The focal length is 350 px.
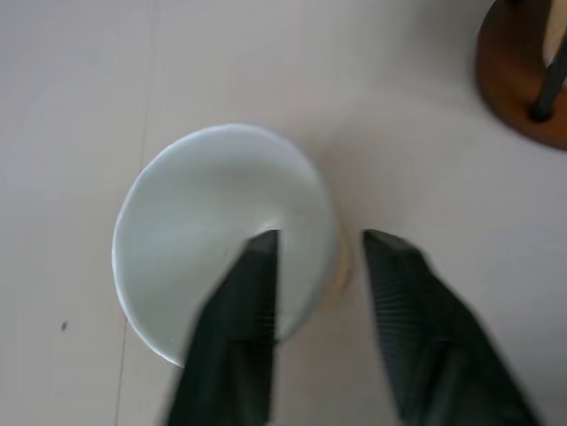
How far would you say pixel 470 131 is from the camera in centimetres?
16.9

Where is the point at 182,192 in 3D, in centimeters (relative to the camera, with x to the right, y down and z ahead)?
(-4.0, -0.9, 13.8)

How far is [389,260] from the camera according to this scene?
0.08 meters

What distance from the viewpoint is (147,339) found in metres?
0.12

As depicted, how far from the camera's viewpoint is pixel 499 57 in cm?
16.5

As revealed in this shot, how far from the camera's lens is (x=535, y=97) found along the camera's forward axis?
15.7cm

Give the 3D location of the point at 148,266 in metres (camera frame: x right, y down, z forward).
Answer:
(-0.052, 0.020, 0.133)

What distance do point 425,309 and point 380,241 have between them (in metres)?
0.03

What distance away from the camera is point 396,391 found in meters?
0.07

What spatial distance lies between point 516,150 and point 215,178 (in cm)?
13.7

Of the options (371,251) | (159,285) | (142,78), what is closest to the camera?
(371,251)

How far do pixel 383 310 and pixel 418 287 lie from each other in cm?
1.9

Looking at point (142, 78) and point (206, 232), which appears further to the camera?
point (142, 78)

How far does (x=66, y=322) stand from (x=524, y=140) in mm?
309

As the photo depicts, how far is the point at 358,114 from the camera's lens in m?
0.19

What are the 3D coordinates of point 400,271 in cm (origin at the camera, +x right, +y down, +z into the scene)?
(2.5, 1.2, 7.4)

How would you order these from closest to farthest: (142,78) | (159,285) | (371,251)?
1. (371,251)
2. (159,285)
3. (142,78)

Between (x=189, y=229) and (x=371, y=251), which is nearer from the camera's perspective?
(x=371, y=251)

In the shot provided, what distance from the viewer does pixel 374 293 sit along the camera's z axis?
0.09m

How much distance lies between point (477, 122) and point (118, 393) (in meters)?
0.26

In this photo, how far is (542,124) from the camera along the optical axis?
0.15m

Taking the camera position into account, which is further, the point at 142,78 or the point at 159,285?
the point at 142,78

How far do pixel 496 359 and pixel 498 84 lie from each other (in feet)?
0.49
